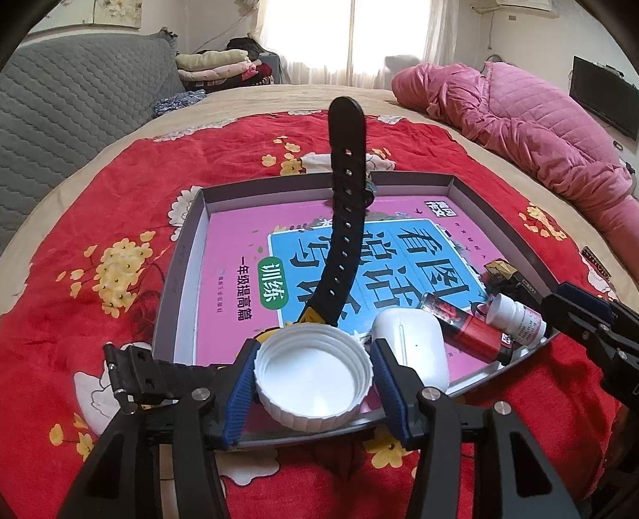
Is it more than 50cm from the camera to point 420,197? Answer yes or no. No
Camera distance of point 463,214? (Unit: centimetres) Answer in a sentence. Point 463,214 sits 26.9cm from the camera.
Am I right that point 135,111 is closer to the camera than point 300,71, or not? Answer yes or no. Yes
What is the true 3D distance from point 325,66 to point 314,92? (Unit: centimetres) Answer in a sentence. distance from point 325,66 to point 314,92 is roughly 158.4cm
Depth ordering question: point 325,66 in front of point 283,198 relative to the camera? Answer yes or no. No
